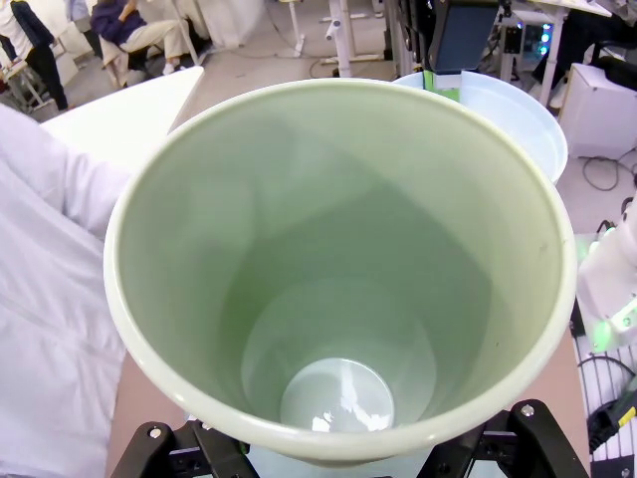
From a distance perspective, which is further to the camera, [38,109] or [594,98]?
[38,109]

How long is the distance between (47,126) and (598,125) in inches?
104.96

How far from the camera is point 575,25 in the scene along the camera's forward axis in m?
1.501

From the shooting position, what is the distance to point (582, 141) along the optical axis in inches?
63.70

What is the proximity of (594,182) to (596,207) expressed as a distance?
0.645ft

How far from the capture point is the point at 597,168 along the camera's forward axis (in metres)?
1.653

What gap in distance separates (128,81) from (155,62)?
420mm

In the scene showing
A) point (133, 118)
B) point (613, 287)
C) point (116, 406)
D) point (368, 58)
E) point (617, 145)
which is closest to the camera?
point (116, 406)

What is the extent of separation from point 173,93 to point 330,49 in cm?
245.5

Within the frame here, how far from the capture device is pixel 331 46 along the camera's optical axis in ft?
9.609

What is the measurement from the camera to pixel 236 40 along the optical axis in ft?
11.153

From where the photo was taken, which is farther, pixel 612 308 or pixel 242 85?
pixel 242 85

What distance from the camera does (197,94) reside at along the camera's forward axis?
2.804 m

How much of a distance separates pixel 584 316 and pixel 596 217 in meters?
1.402

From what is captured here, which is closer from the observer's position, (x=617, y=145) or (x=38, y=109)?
(x=617, y=145)

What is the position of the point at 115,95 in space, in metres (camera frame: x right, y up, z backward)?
(-0.727, 0.571, -1.022)

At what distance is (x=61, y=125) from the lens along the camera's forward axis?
3.315 feet

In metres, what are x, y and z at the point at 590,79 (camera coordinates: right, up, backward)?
(1.389, 0.935, -1.336)

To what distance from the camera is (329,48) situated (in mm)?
2902

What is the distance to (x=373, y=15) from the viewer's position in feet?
10.523

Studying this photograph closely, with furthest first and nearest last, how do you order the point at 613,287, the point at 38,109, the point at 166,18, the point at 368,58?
the point at 38,109
the point at 166,18
the point at 368,58
the point at 613,287

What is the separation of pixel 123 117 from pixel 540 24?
2815 mm

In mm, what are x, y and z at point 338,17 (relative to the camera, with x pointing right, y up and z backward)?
(73, 1183, -1493)
